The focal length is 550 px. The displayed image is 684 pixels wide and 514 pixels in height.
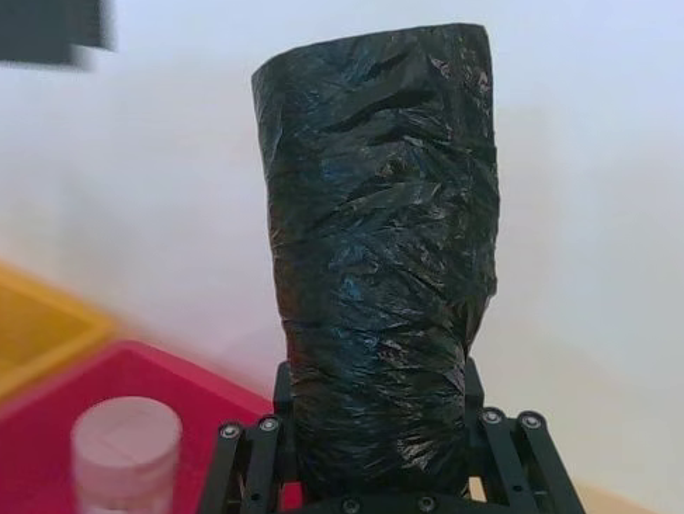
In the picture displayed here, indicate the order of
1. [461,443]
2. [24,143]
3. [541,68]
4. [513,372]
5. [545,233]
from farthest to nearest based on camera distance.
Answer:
[24,143]
[513,372]
[545,233]
[541,68]
[461,443]

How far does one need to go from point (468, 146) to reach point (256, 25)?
21.9 centimetres

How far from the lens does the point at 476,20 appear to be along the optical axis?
0.829ft

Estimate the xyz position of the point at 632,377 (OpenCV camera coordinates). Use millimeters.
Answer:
(151, 63, 282)

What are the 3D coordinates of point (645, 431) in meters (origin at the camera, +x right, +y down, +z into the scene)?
(0.163, 0.094, 0.289)

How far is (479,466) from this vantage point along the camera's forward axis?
0.467 feet

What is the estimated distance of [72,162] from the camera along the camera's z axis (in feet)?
1.211

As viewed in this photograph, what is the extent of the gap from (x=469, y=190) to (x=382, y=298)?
29 millimetres

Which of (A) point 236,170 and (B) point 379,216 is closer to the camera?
(B) point 379,216

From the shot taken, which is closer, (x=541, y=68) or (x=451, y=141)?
(x=451, y=141)

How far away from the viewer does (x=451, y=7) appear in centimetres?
25.5

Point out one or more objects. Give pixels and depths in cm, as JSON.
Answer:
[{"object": "garbage bag", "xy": [379, 204], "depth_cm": 11.3}]

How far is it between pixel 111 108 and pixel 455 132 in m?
0.295

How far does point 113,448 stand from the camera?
260 mm

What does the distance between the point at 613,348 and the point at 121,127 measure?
313 millimetres

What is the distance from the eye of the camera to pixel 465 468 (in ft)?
0.462

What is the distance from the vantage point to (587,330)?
28.2 centimetres

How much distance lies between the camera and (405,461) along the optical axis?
0.129 metres
